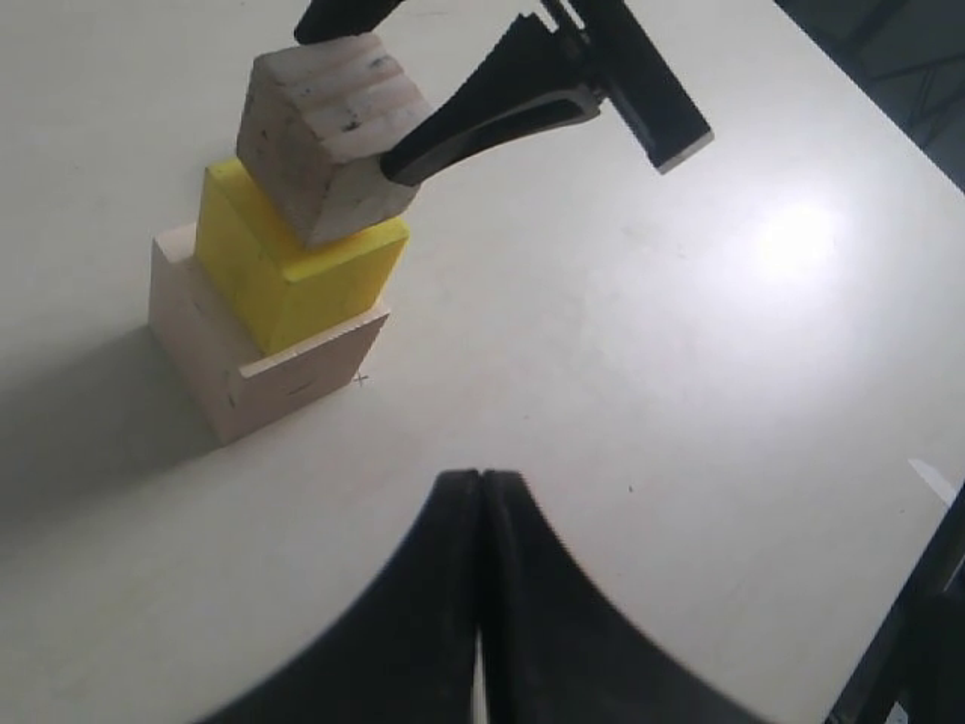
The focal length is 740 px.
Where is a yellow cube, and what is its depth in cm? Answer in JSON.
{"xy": [290, 293], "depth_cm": 28.1}
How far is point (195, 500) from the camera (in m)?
0.355
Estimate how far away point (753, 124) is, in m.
0.707
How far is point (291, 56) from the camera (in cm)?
25.2
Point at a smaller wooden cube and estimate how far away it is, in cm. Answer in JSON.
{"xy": [243, 388], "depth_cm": 32.0}
